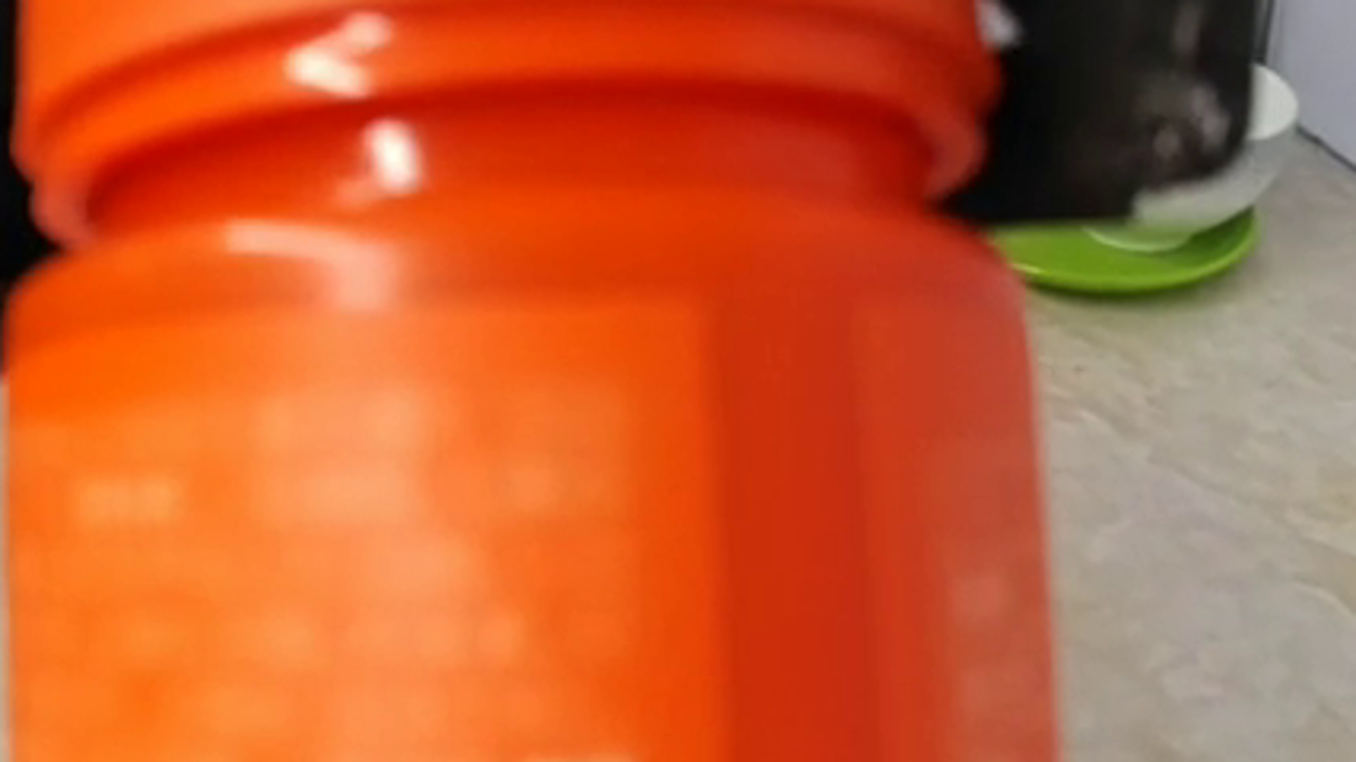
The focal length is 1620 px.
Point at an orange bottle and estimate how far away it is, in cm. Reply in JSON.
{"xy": [525, 541], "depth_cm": 5.6}
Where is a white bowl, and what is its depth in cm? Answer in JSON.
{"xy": [1173, 230], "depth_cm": 63.3}
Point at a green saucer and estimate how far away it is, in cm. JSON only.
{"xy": [1068, 261], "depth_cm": 64.6}
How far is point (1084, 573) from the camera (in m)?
0.484
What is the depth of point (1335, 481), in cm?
51.9
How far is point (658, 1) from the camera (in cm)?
6.4
